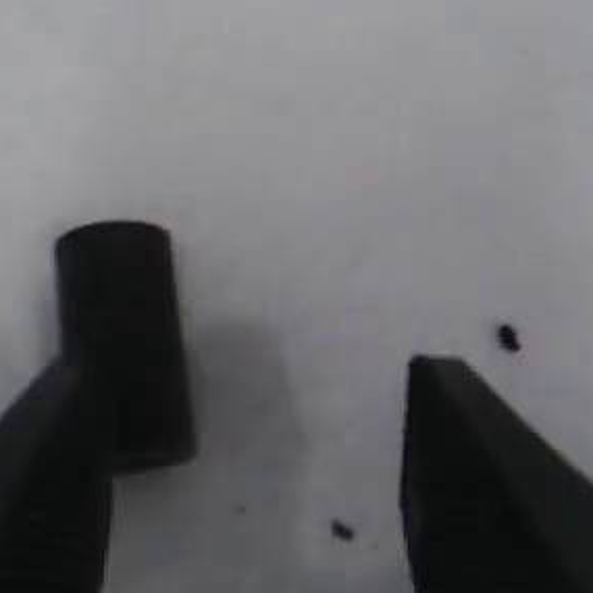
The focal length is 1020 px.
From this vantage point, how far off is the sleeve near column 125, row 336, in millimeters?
139 mm
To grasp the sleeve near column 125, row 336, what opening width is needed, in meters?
0.016 m
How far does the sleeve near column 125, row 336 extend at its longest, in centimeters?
3.4 cm
